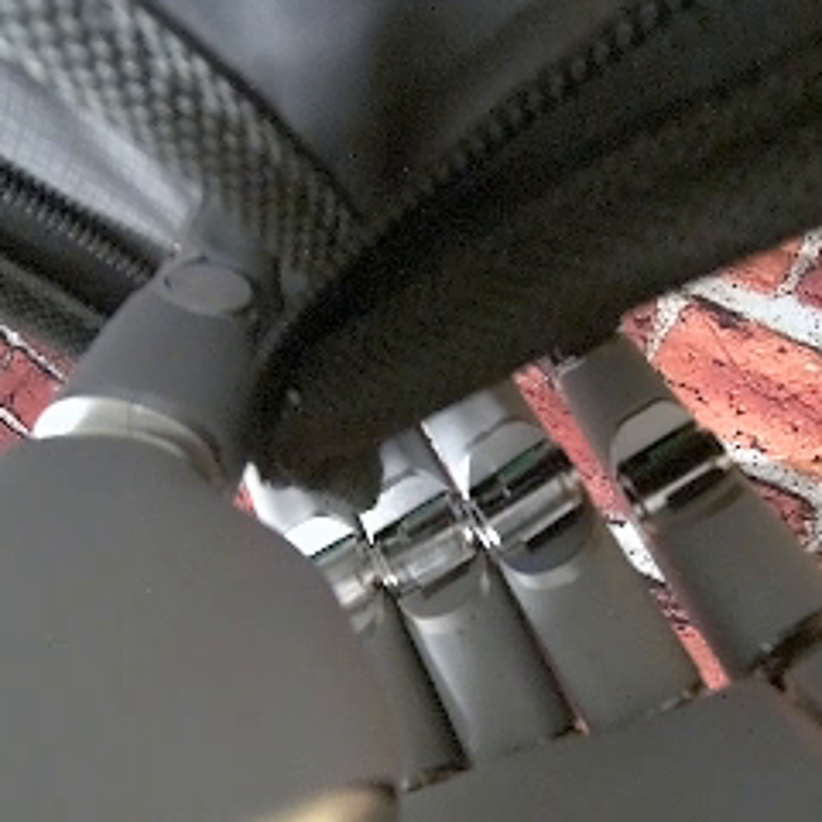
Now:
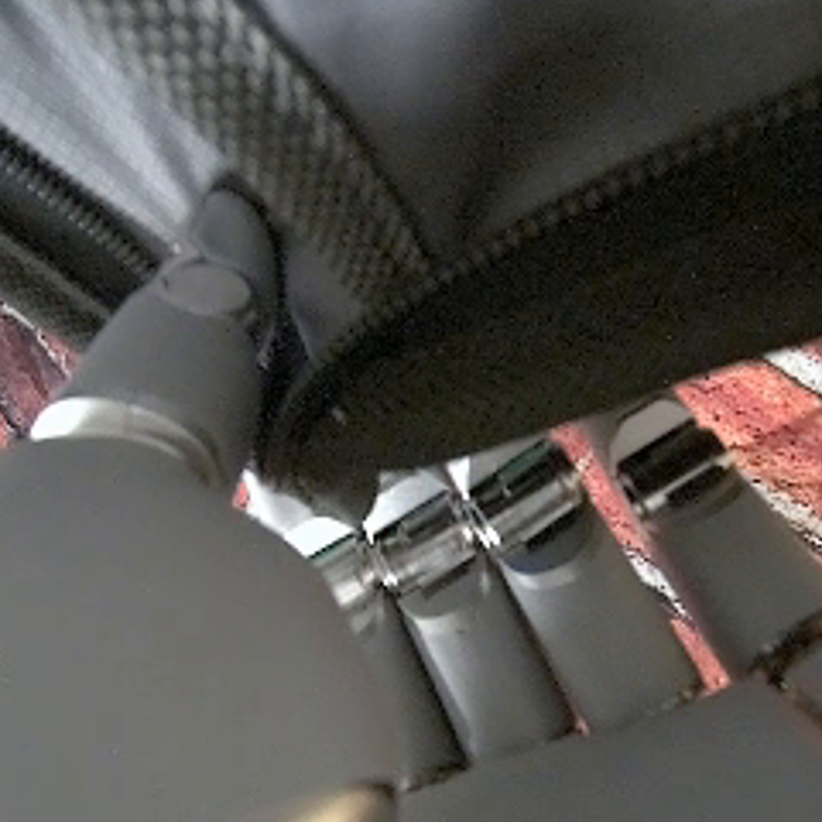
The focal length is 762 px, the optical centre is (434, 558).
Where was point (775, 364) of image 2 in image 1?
out of view
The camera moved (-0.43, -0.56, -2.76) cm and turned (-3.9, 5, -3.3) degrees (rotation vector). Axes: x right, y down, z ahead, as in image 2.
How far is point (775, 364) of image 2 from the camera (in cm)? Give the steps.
In image 1: out of view, so can't triangulate
Estimated depth ≈ 43.9 cm
